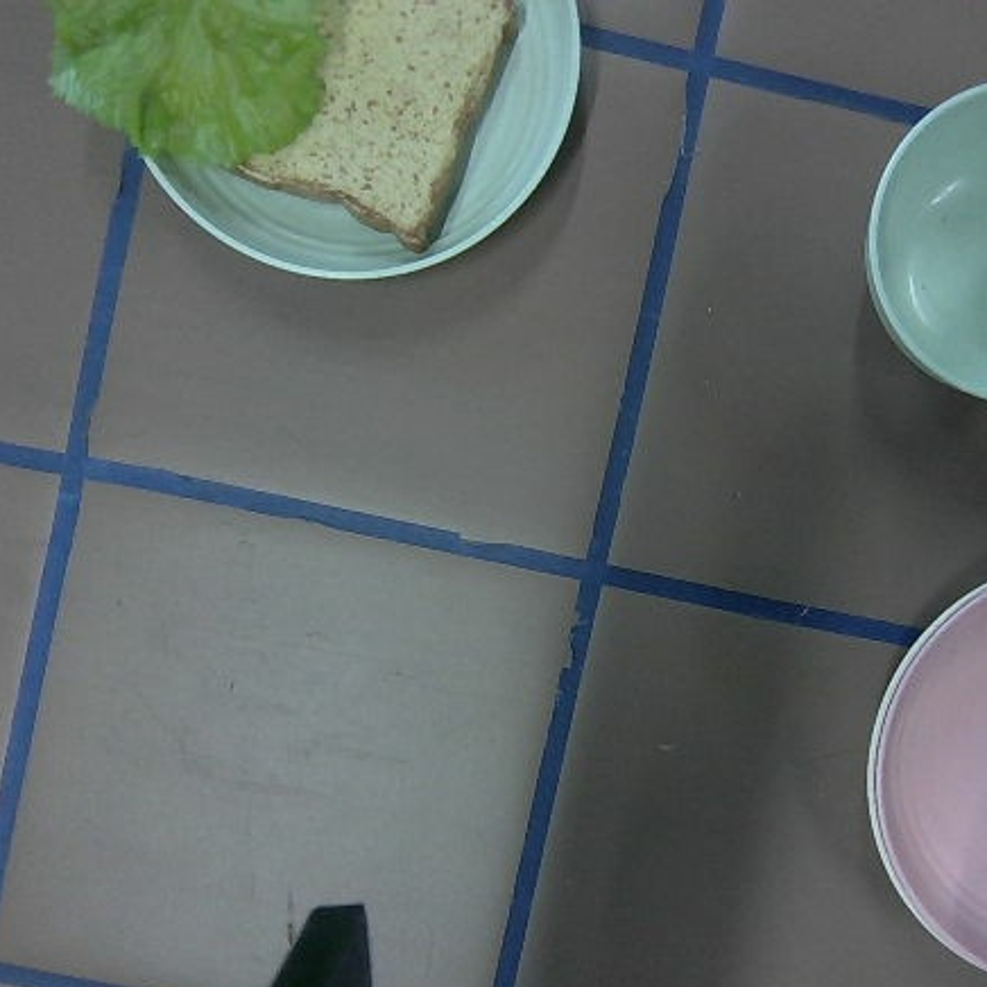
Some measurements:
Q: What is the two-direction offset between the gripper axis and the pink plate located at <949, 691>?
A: 15.0 cm right; 4.5 cm down
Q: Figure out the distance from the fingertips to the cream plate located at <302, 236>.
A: approx. 39.4 cm
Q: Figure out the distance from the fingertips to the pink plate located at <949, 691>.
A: approx. 36.2 cm
